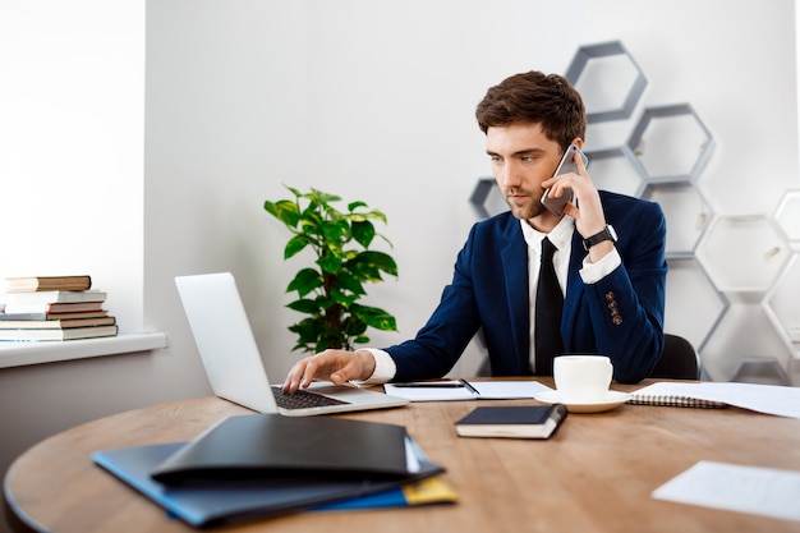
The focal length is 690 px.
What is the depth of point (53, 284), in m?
1.845
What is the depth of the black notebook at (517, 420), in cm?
93.5
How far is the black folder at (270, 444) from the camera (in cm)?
68.6
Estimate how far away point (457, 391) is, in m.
1.363
